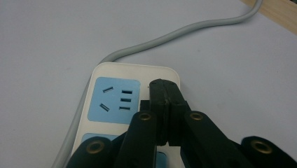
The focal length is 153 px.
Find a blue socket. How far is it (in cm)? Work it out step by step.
Location: (113, 100)
Edges: (92, 98), (137, 102)
Size in pixels = √((137 - 92)² + (102 - 98)²) = 45 px
Real size ≈ 3.2 cm
Depth = focal length · real size / size in pixels = 153 · 3.2 / 45 = 10.9 cm
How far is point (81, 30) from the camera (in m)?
0.17
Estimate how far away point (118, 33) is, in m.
0.17
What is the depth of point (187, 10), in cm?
18.8
